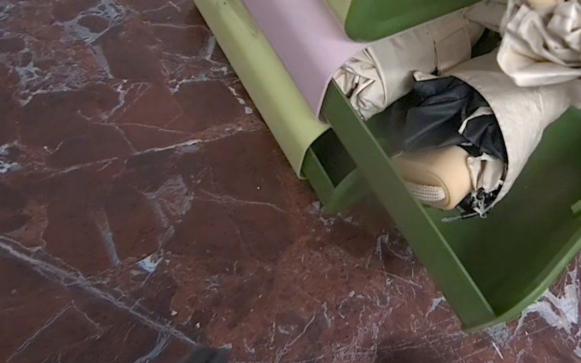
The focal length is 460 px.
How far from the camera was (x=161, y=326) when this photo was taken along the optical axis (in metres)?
0.311

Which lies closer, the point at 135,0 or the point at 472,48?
the point at 472,48

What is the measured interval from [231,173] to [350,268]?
105mm

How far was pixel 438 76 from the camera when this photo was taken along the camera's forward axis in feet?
0.813

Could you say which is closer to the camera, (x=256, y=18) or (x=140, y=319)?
(x=256, y=18)

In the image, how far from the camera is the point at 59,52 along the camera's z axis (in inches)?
14.99

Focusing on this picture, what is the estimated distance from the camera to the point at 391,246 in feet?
1.121

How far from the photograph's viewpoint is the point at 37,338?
306 millimetres

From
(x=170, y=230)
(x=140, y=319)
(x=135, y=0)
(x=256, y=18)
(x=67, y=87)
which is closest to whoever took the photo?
(x=256, y=18)

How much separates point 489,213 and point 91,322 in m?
0.233

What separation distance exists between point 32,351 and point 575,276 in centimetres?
35.8

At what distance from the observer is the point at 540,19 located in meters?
0.132

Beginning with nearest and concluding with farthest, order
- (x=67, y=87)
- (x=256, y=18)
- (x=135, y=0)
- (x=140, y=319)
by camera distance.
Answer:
(x=256, y=18), (x=140, y=319), (x=67, y=87), (x=135, y=0)

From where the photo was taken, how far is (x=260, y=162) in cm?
36.0

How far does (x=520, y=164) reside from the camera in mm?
230

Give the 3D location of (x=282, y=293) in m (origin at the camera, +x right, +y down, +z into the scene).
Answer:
(-0.001, 0.065, 0.323)

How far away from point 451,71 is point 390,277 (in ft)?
0.480

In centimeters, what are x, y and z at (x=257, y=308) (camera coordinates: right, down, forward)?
(-1.6, 7.2, 31.9)

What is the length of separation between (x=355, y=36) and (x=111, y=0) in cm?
27.4

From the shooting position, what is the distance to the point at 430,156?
23.6 centimetres

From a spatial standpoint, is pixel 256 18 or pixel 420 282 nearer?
pixel 256 18

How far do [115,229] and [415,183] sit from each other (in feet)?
0.636

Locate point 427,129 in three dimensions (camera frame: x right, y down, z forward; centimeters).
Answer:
(7.3, -2.5, 23.7)
